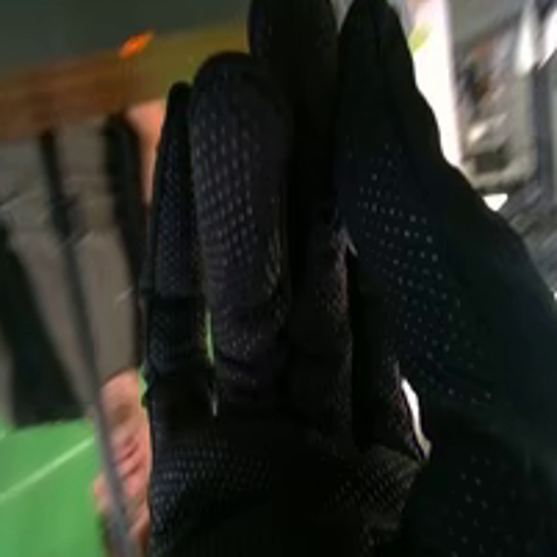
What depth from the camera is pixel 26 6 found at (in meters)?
0.194

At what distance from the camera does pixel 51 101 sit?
285mm

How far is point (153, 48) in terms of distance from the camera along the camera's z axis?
0.878ft

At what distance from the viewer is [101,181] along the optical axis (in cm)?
60.5

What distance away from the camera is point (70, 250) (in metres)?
0.373

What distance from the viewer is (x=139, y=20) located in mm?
237

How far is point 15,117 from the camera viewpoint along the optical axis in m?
0.289

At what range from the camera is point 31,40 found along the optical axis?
0.712 ft

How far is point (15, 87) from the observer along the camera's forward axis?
0.253m
